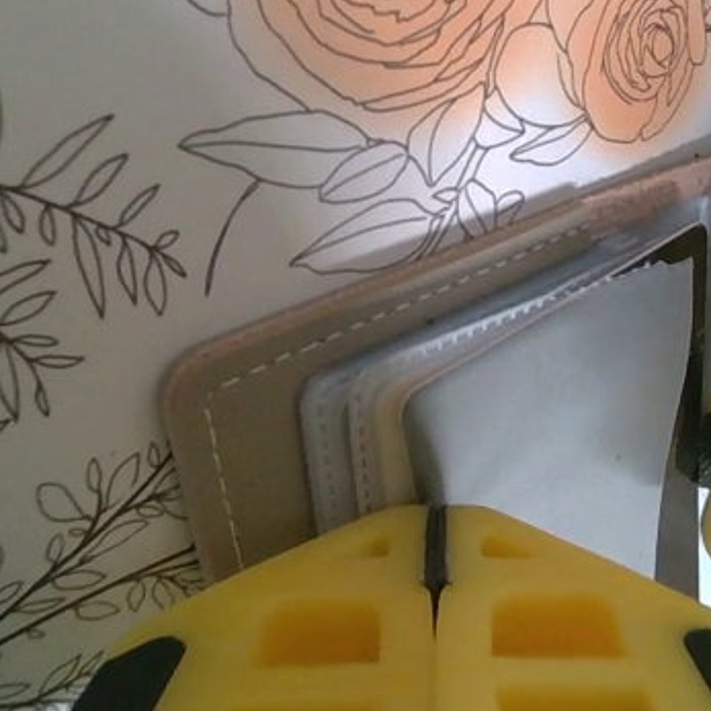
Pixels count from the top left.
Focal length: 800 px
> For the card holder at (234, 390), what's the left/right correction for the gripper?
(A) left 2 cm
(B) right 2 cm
(A)
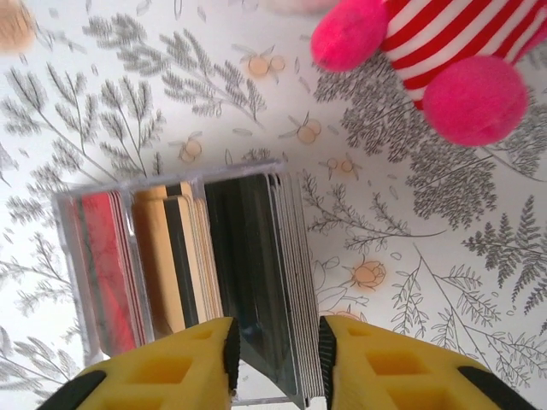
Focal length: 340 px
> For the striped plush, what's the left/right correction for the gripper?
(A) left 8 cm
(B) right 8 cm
(B)
